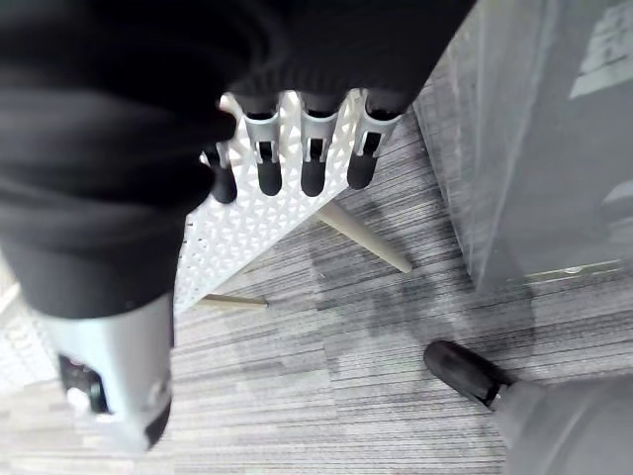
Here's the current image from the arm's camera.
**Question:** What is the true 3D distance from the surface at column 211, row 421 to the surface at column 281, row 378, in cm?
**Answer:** 22.8 cm

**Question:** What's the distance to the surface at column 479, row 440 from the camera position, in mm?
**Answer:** 487 mm

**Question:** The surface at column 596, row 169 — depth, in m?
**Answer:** 0.145 m

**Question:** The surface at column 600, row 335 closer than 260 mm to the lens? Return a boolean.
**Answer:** False

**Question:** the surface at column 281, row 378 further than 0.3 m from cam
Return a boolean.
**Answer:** True

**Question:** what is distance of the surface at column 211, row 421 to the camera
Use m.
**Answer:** 0.721 m

